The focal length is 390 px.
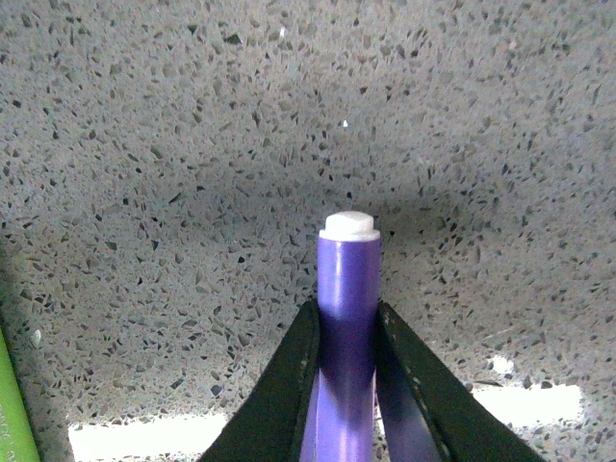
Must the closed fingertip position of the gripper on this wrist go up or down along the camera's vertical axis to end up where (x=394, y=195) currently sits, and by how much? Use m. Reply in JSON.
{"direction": "up", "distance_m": 0.032}

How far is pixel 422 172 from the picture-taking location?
0.331 ft

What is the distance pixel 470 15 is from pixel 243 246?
8.3cm

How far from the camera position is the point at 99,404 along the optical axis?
108 mm

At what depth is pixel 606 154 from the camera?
101 mm

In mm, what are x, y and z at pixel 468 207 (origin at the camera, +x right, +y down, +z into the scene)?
(43, -8, 102)

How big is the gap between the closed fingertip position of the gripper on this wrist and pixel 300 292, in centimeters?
1.3

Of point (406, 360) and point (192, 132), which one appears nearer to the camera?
point (406, 360)

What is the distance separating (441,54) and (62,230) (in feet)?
0.359

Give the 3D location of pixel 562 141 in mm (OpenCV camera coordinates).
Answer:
(67, -25, 101)

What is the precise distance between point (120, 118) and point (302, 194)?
0.051 meters

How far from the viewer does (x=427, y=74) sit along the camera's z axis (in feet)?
0.321

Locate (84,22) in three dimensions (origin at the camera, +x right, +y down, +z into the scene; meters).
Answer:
(-0.056, -0.054, 0.095)

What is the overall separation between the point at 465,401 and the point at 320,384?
40 millimetres

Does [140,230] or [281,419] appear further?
[140,230]

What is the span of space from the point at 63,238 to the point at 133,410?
0.052 m

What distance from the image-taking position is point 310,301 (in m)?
0.101

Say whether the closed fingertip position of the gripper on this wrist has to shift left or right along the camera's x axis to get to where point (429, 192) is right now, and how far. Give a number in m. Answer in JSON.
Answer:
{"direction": "right", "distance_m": 0.023}

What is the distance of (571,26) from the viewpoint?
9.7 cm

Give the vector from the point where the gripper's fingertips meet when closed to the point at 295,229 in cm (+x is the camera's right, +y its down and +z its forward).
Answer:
(-1.2, -2.3, 0.0)

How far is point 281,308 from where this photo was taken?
0.104 m

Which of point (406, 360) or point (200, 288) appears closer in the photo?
point (406, 360)

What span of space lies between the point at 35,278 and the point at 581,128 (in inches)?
5.98

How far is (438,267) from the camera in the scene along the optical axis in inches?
4.10

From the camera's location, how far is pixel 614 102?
0.100m
